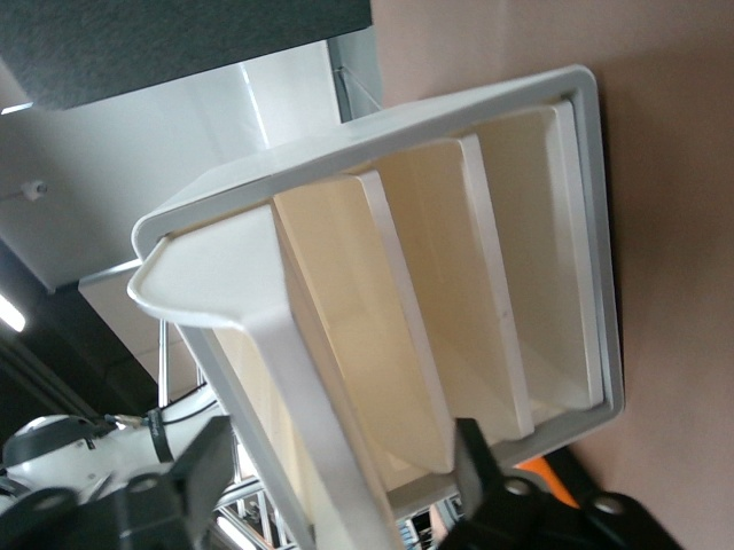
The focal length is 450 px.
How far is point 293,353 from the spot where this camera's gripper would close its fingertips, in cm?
3.9

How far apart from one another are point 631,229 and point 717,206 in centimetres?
6.5

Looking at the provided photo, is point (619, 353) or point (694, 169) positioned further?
point (619, 353)

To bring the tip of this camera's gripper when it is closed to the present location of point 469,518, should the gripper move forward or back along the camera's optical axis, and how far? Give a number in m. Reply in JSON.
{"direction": "back", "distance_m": 0.072}

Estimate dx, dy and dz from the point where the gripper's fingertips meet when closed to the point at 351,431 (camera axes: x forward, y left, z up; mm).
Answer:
(52, -1, -12)

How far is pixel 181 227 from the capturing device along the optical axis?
0.24 metres

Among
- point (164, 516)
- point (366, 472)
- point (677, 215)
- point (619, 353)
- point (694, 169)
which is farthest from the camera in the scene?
point (619, 353)

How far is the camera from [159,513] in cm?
9.3

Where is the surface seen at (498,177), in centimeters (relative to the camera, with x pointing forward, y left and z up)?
(33.3, -9.6, 7.7)

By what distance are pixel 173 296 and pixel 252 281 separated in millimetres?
33

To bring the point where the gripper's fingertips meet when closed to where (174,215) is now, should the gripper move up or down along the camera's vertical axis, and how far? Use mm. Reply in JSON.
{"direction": "up", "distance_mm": 97}

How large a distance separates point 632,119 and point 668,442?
0.24 metres

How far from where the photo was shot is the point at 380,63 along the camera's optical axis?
0.67 meters

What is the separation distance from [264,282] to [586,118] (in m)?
0.23

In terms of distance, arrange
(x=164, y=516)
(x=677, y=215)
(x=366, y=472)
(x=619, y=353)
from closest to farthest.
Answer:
(x=164, y=516) → (x=366, y=472) → (x=677, y=215) → (x=619, y=353)

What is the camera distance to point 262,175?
0.832ft

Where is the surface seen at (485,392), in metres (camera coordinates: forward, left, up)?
(0.409, -0.106, -0.104)

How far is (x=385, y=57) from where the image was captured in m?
0.64

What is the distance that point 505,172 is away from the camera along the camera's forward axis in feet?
1.09

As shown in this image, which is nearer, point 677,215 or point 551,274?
point 677,215

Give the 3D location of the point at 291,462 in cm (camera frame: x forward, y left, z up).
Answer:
(29.4, 5.2, -12.1)

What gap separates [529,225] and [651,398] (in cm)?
15.9

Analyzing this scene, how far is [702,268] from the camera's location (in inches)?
9.96

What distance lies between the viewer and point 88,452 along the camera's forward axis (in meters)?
0.51

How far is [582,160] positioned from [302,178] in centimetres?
18.6

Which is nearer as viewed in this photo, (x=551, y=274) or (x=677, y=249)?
(x=677, y=249)

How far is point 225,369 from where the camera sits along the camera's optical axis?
267 millimetres
